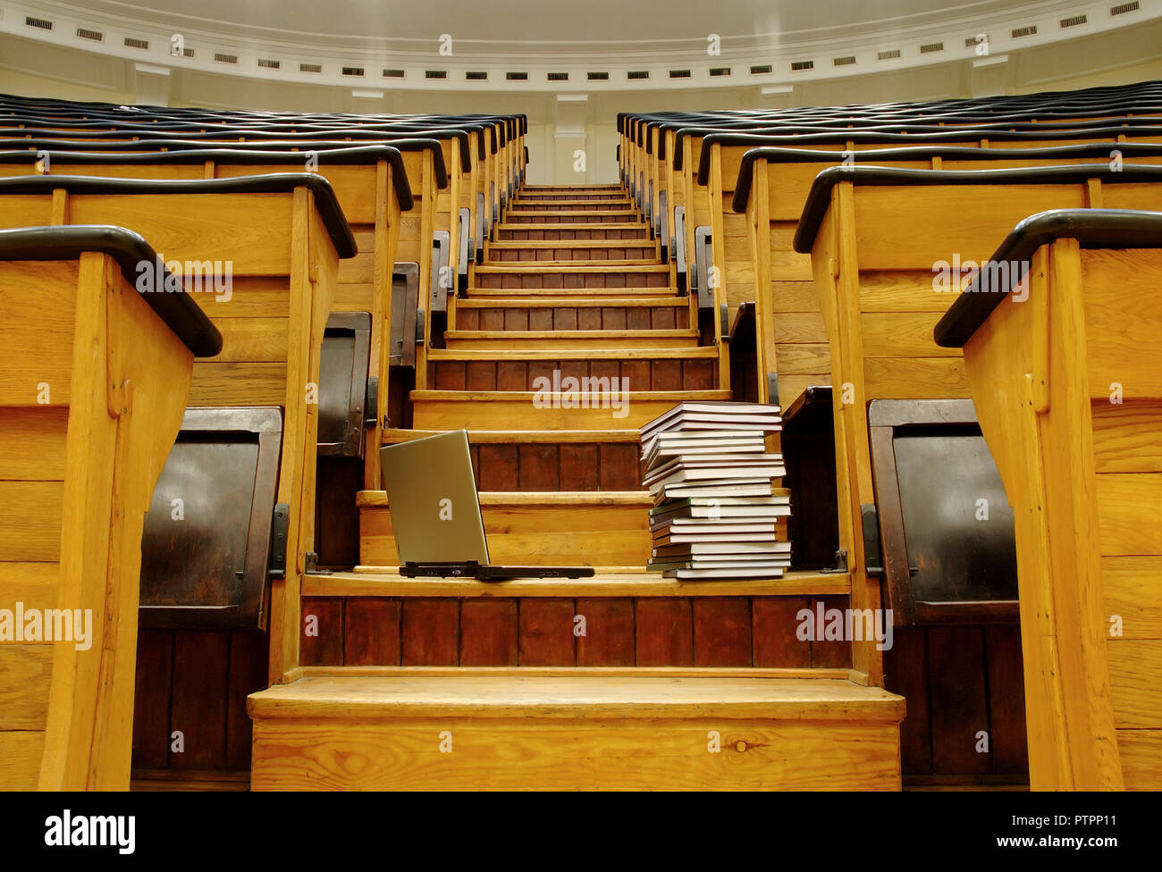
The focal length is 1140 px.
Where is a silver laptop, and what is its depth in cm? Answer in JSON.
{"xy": [445, 514], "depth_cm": 209.5}
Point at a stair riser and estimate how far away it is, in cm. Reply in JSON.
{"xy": [573, 752], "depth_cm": 174.6}
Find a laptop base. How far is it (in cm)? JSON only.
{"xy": [491, 572], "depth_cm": 207.0}
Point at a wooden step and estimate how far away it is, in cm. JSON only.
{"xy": [573, 733], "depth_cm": 174.6}
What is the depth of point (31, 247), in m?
1.50
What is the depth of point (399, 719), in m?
1.75
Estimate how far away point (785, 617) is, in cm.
203.9
